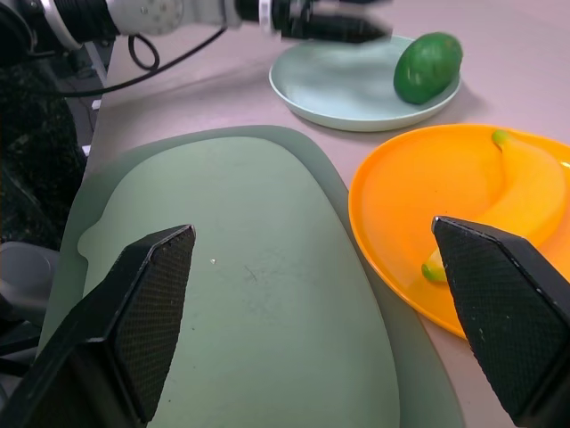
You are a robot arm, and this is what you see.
The spot at (142, 29) lies at roughly 33 cm from the camera.
Along the camera's viewing axis, the spot at (156, 376) is 7 cm out.
Checking the spot at (484, 120) against the spot at (444, 374), the one with less depth is the spot at (444, 374).
Looking through the camera, the spot at (512, 394) is about 7 cm away.
Looking at the spot at (390, 335) and the spot at (468, 139), the one further back is the spot at (468, 139).
The vector from the spot at (512, 394) to the spot at (390, 335) has a length of 13 cm.
The distance of the spot at (484, 120) from the spot at (468, 139) is about 6 cm.
